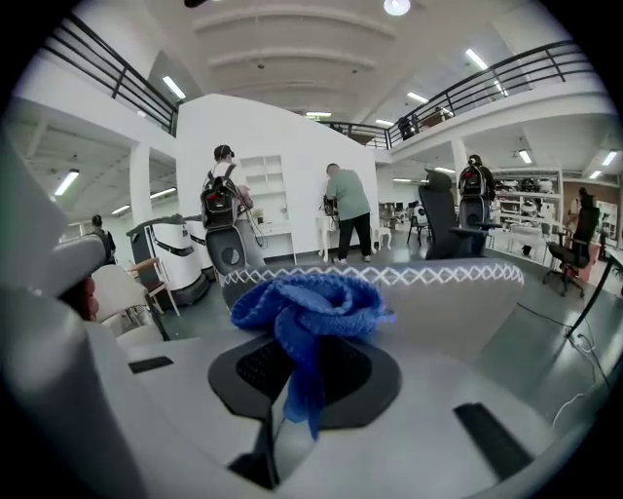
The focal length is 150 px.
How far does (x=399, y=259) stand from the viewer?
2.071 metres

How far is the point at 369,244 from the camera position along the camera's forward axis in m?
2.082

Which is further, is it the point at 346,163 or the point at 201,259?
the point at 346,163

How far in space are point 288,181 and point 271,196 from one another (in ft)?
1.243

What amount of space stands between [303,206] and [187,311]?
7.244 feet

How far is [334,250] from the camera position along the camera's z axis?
2650 mm

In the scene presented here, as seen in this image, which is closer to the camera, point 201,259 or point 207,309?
point 207,309

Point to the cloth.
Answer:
(306,310)

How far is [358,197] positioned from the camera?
6.215 feet

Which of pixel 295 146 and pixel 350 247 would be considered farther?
pixel 350 247

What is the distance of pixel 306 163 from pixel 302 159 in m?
0.094

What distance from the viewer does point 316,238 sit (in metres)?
2.664

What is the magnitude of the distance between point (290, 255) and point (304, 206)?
0.917 metres

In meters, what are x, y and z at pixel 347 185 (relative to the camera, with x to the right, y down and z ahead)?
(0.471, -0.831, 1.867)

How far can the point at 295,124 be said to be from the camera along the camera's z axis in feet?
6.991

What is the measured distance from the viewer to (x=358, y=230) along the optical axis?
6.764 feet

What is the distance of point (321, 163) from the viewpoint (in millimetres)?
2377

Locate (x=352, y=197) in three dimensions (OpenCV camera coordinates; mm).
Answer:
(549, -674, 1886)
